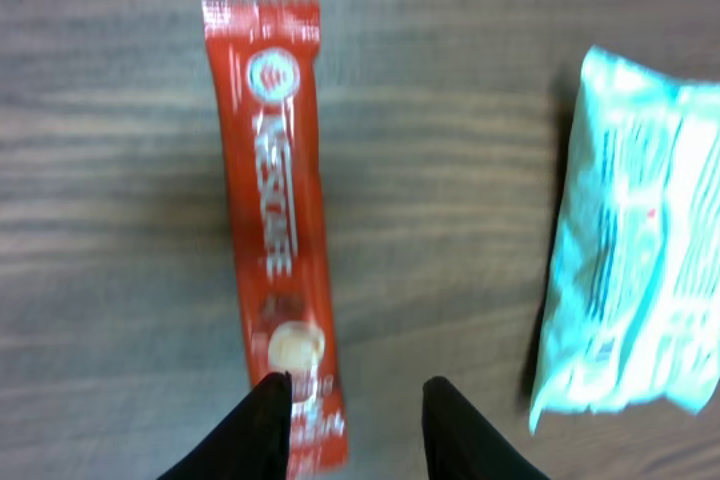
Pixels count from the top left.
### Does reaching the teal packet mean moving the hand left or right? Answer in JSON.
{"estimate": "right"}

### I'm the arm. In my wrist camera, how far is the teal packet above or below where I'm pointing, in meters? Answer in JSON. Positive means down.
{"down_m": -0.015}

